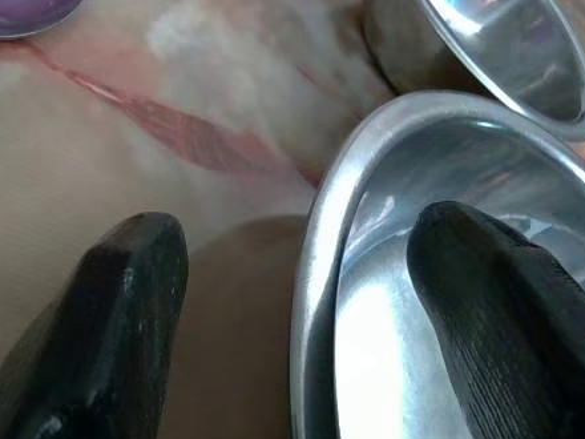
What is the true 3D distance from the large bowl near (519, 178) to pixel (448, 146)? Report lengths in mm. Answer in JSON.
=> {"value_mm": 32}
Say which is nearer to the lens: the large bowl near (519, 178) or pixel (247, 240). Answer in JSON.
=> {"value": "pixel (247, 240)"}
Report the point-to-point distance between pixel (83, 281) and pixel (495, 181). Report lengths in mm. Answer in JSON.
=> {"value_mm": 130}
